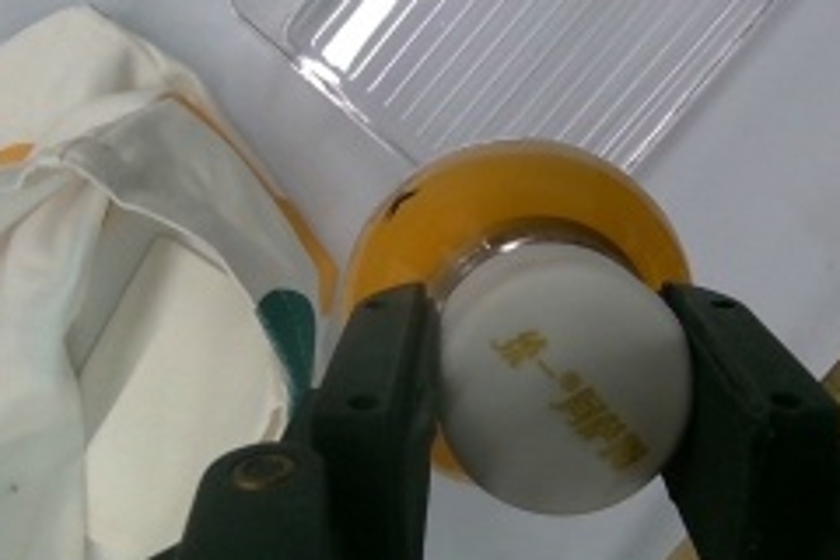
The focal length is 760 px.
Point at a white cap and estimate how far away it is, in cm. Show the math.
Position in the image: (561, 341)
Endpoints: (565, 246), (565, 512)
Span in pixels = 512 - 246 = 266 px
Actual span: about 3.3 cm
Depth = focal length * actual span / span in pixels = 760 * 3.3 / 266 = 9.4 cm
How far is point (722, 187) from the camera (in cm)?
36.7
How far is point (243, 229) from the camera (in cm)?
26.8
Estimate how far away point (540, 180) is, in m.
0.12
